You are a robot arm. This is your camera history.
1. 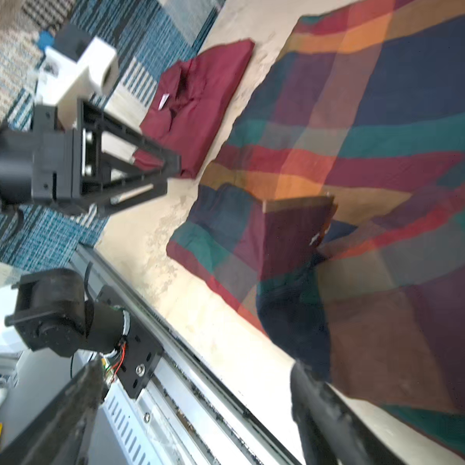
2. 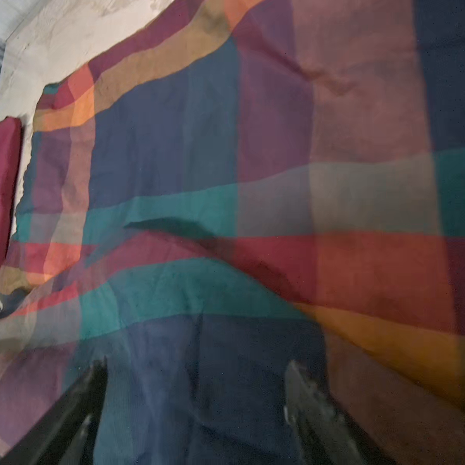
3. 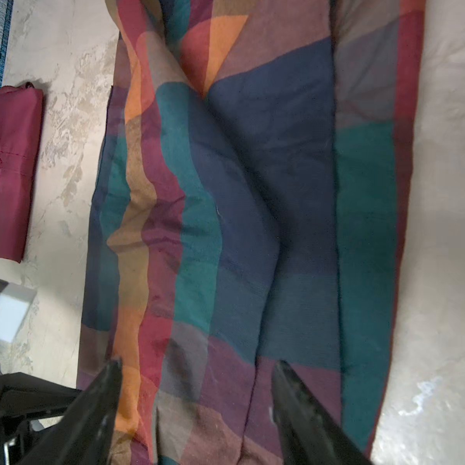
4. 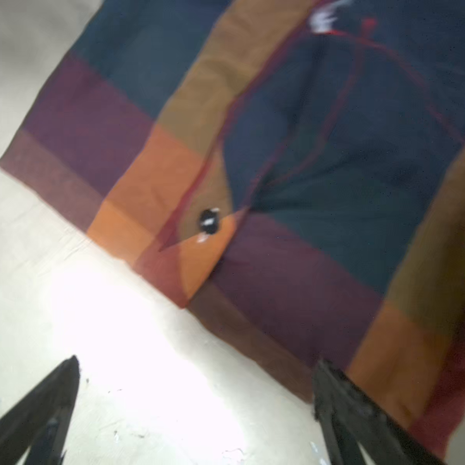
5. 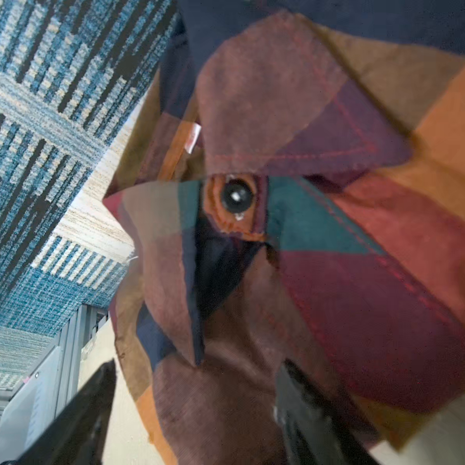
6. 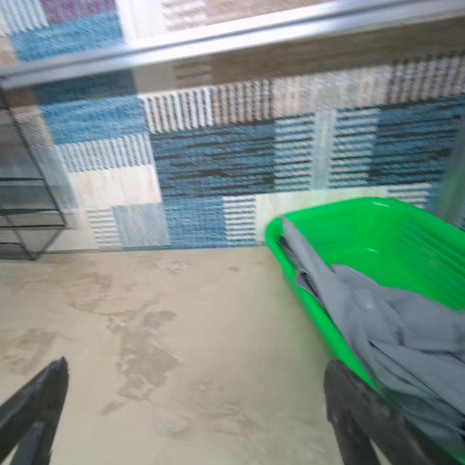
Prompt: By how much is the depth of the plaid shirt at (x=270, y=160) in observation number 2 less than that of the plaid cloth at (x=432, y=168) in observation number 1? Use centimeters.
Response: 5.2 cm

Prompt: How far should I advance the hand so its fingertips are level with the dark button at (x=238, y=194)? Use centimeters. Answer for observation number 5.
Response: roughly 3.3 cm

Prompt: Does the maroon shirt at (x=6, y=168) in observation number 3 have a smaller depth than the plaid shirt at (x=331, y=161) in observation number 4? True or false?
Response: false

